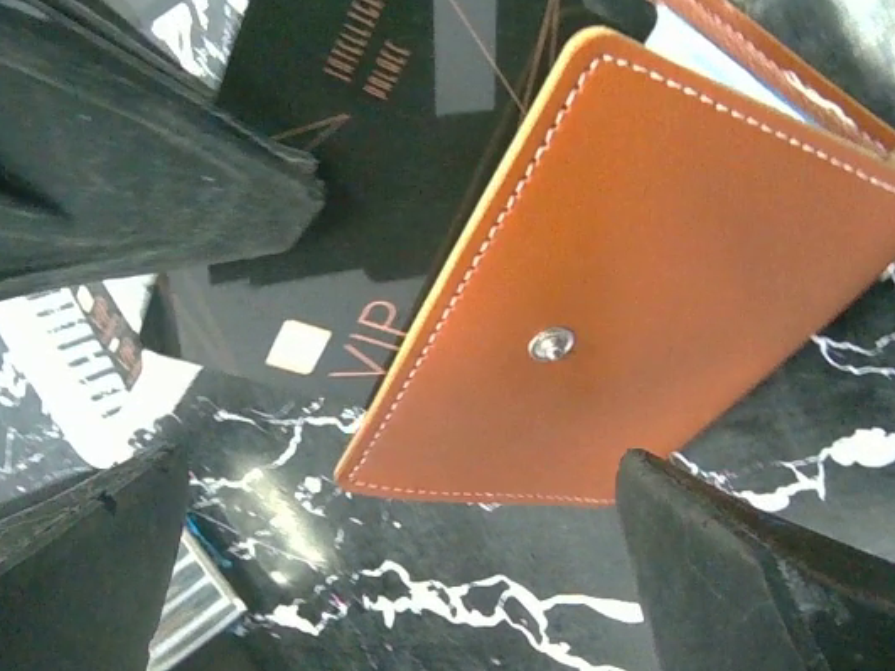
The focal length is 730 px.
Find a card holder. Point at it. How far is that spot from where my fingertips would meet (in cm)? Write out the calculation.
Where the fingertips would meet: pixel (398, 465), depth: about 14.9 cm
Card holder: pixel (693, 218), depth: about 11.6 cm
Ahead = object depth - fingertip depth = 11.6 - 14.9 = -3.3 cm
Right of the fingertips: about 4.8 cm
Down from the fingertips: about -4.3 cm
Distance = sqrt(ahead^2 + right^2 + down^2) = sqrt((-3.3)^2 + 4.8^2 + (-4.3)^2) = 7.2 cm
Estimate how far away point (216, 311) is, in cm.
12.5
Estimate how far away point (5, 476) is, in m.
0.533
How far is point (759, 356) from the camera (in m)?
0.149
